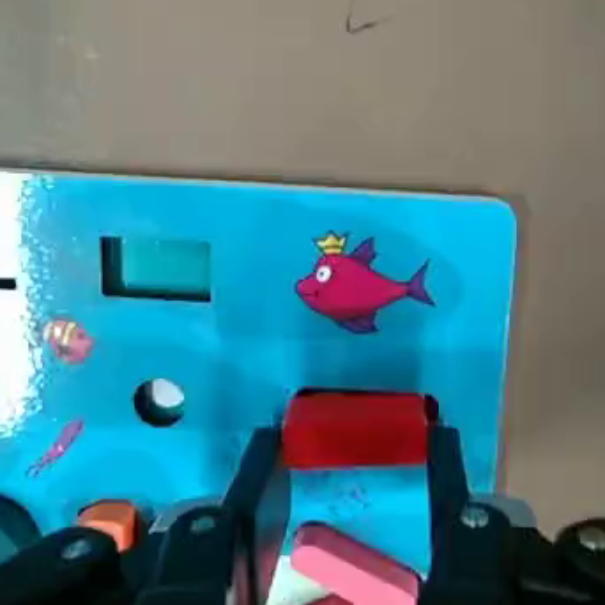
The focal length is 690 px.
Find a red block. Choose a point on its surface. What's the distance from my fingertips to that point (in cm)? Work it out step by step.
Where the fingertips would meet: pixel (360, 458), depth ~ 15.6 cm
Red block: pixel (354, 428), depth ~ 14.8 cm
Ahead = object depth - fingertip depth = 14.8 - 15.6 = -0.8 cm
Right of the fingertips ~ -0.1 cm
Down from the fingertips ~ -0.9 cm
Total distance = sqrt(ahead**2 + right**2 + down**2) = sqrt((-0.8)**2 + (-0.1)**2 + (-0.9)**2) = 1.2 cm
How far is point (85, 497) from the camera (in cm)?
16.8
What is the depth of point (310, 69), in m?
0.150
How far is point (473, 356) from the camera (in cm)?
15.9
